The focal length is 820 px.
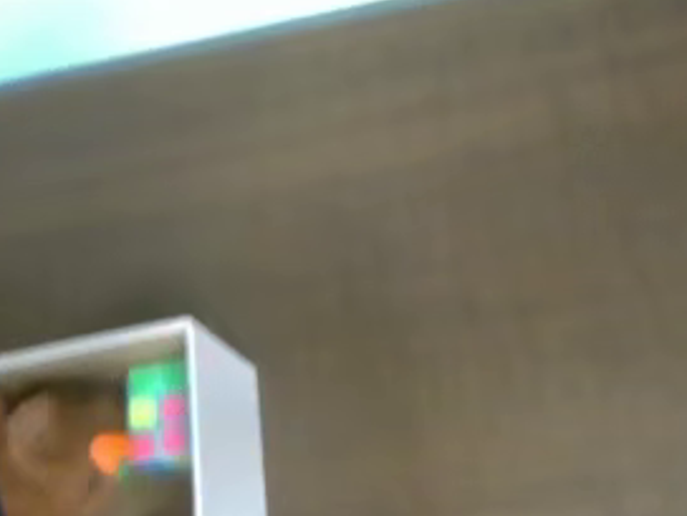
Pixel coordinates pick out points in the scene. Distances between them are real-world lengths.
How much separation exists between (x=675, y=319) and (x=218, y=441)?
0.279 metres

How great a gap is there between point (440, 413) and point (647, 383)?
0.411 ft

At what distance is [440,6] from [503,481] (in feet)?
1.174

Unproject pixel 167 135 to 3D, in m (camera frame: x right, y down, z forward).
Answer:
(-0.133, -0.095, 0.638)

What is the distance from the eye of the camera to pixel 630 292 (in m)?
0.503

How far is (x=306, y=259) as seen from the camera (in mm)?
567

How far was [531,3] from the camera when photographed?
60.7 centimetres

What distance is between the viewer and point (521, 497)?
18.62 inches

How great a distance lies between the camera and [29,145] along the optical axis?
667mm

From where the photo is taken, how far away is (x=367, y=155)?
1.928 feet

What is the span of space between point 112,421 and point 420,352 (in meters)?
0.187

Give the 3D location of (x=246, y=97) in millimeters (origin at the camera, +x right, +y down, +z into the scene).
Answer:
(-73, -124, 634)

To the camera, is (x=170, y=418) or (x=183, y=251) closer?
(x=170, y=418)

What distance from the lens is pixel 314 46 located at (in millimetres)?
638

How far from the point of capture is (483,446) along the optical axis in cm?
48.9

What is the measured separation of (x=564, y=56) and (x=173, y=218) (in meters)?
0.308

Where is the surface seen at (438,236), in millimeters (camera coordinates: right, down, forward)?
(65, -15, 550)

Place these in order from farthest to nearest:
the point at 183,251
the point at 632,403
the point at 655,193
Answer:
1. the point at 183,251
2. the point at 655,193
3. the point at 632,403

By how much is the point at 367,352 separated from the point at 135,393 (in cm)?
14.3

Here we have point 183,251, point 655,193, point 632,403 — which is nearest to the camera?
point 632,403

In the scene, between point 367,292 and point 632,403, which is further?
point 367,292

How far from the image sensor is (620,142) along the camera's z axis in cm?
54.4

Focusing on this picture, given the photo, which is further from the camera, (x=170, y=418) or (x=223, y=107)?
(x=223, y=107)
